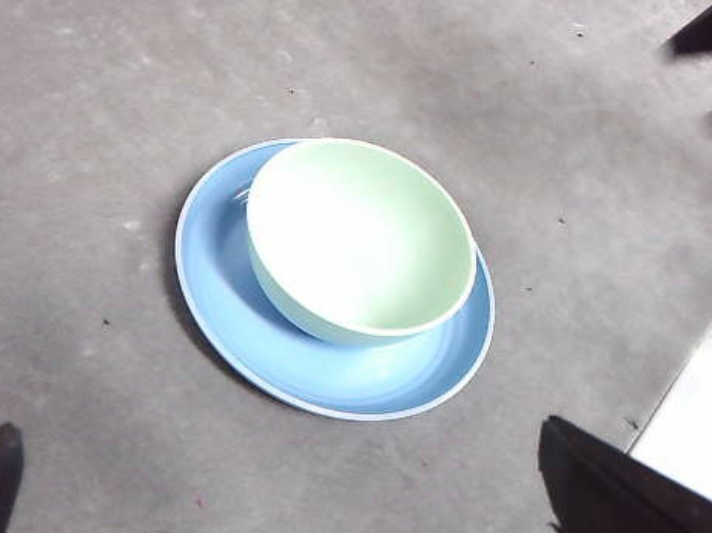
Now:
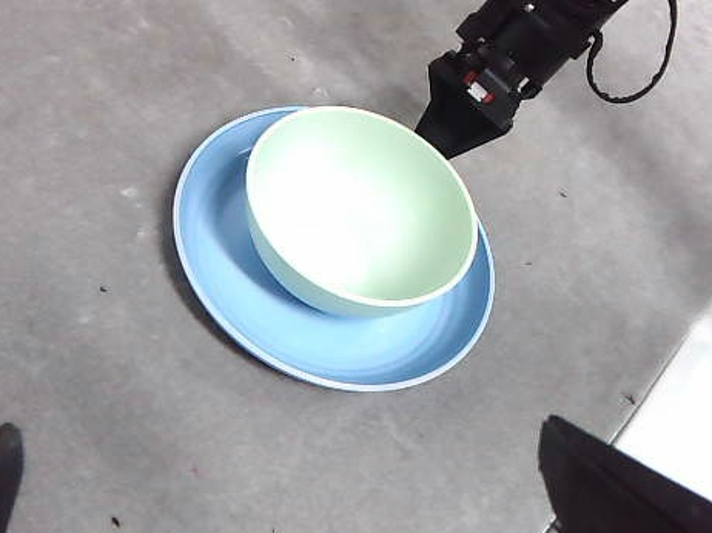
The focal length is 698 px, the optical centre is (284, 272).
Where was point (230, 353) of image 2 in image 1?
[232, 384]
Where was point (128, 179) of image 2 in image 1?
[131, 212]
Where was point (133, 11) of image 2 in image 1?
[134, 48]
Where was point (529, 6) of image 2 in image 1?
moved
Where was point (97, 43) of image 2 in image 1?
[100, 80]
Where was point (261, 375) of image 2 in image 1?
[263, 405]
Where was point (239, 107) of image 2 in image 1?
[240, 139]
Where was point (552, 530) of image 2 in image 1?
out of view
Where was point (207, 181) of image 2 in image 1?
[208, 213]
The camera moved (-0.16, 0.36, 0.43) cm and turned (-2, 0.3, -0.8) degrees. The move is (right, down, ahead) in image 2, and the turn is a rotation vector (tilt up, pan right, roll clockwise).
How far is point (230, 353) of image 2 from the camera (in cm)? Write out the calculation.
In image 1: (232, 384)
Lens distortion: small
With the camera's turn undone = (232, 384) rotated by (2, -0.3, 0.8) degrees = (227, 358)
Shift in y = 358 − 353 = 5 px, too small to triangulate
Depth by eye ≈ 38.3 cm
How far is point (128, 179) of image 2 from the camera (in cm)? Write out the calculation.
In image 1: (131, 212)
Lens distortion: small
With the camera's turn undone = (131, 212) rotated by (2, -0.3, 0.8) degrees = (128, 185)
Shift in y = 185 − 179 = 6 px, too small to triangulate
Depth by eye ≈ 42.6 cm
